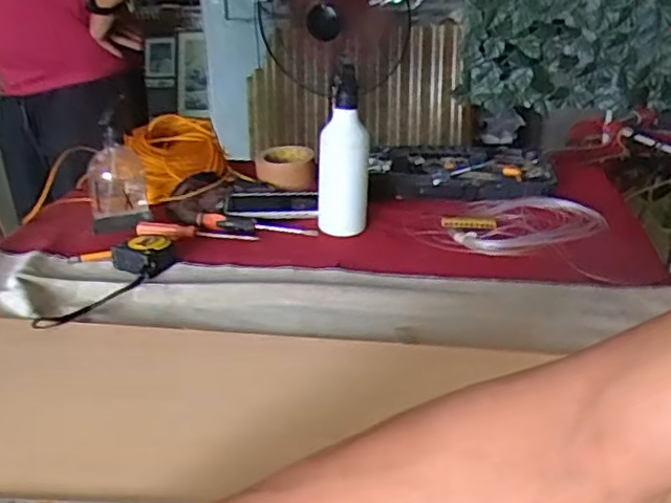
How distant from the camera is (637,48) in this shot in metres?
1.549

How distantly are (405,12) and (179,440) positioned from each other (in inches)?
97.05

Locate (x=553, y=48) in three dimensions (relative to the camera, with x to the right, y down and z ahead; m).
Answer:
(0.517, -0.482, 1.595)

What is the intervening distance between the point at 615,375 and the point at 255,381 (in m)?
0.428

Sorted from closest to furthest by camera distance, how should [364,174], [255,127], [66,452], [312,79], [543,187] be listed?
1. [66,452]
2. [364,174]
3. [543,187]
4. [312,79]
5. [255,127]

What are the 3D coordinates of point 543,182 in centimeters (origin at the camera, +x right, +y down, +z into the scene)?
(34.0, -11.2, 109.8)

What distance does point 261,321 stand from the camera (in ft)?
2.541

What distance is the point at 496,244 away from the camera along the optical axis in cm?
94.0

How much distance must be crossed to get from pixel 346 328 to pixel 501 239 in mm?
316

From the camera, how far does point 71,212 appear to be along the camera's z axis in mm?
1032

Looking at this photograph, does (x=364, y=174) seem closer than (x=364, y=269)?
No

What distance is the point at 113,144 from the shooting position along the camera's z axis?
1.023 m

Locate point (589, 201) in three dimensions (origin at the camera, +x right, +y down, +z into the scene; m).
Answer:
(0.394, -0.077, 1.041)

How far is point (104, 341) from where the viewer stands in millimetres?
707

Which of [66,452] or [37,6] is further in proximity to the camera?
[37,6]

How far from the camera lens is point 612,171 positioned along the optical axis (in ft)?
6.839

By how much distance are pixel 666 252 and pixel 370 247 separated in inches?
48.90

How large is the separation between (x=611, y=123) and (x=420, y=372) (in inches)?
67.68

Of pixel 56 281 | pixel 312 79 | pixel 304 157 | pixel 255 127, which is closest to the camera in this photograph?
pixel 56 281

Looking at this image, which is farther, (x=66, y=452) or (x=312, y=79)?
(x=312, y=79)

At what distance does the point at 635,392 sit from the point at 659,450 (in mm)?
22

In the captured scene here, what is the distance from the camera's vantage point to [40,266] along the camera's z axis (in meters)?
0.887

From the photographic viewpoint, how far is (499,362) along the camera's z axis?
2.225 ft
